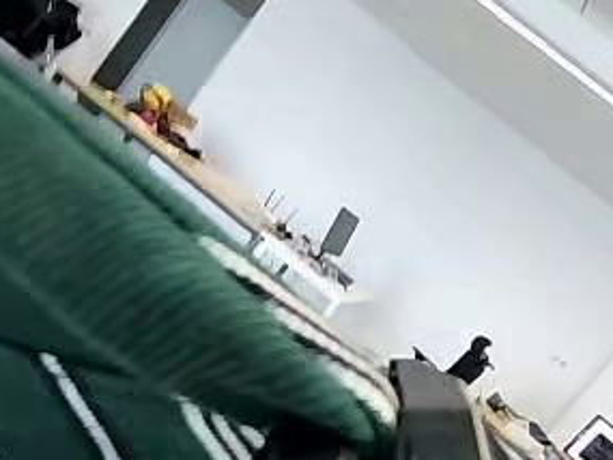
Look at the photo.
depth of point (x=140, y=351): 3.3 inches
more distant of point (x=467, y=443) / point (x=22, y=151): point (x=22, y=151)
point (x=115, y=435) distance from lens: 4.7 inches
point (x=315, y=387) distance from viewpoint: 2.9 inches
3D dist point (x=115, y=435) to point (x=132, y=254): 1.9 inches
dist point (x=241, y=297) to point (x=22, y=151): 1.6 inches
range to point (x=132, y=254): 3.4 inches
